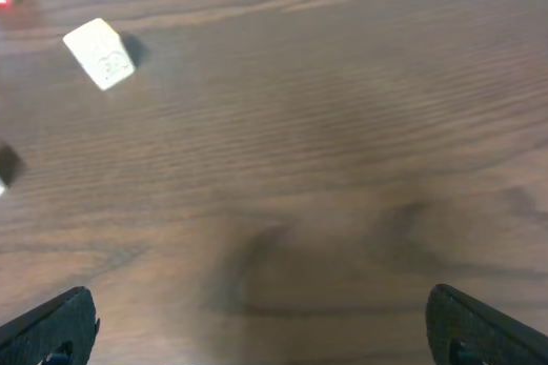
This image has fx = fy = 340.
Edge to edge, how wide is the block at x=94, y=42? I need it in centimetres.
3.2 cm
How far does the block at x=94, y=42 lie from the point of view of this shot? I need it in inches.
9.0 in
